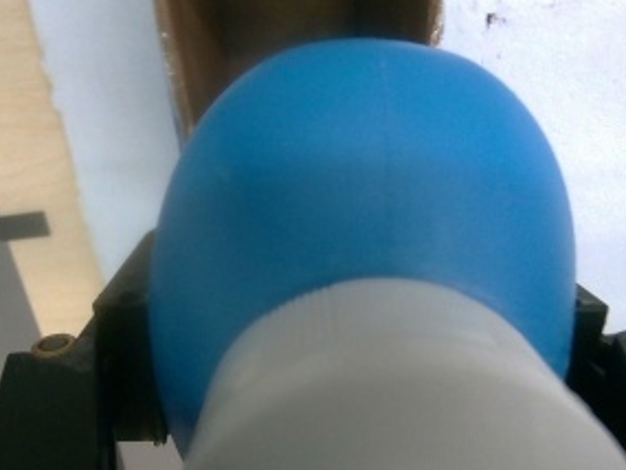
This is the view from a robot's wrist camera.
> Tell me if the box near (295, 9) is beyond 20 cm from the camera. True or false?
True
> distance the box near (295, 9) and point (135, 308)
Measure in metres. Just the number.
0.28
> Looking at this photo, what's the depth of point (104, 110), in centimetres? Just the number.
34
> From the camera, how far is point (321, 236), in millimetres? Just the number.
73
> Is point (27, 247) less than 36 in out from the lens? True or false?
True
